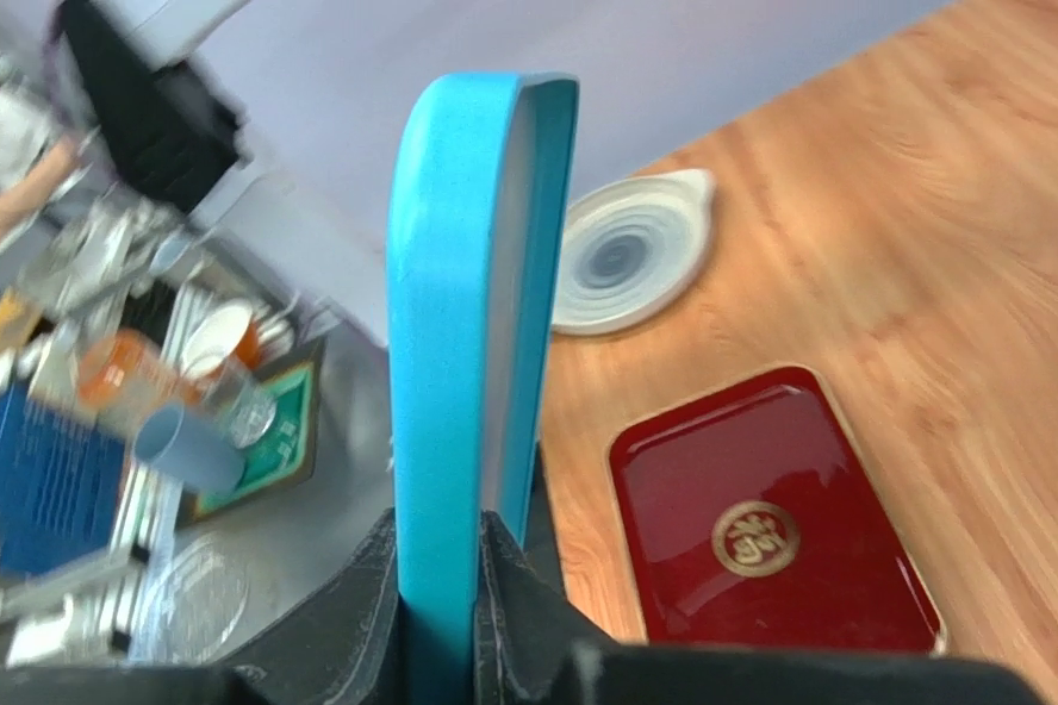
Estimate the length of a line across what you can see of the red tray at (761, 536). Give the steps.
Real size ~ 16.6 cm
Edge pixels: (640, 598), (880, 500)
Size in the image = sqrt((880 - 640)**2 + (598 - 500)**2) = 259 px
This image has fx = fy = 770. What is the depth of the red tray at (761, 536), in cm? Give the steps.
Distance from the camera = focal length * real size / size in the image = 770 * 16.6 / 259 = 49.4 cm
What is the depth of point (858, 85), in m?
0.692
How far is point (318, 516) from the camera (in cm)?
76.7
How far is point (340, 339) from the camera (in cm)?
91.4
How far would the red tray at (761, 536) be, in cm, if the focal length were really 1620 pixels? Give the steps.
Distance from the camera = focal length * real size / size in the image = 1620 * 16.6 / 259 = 103.8 cm
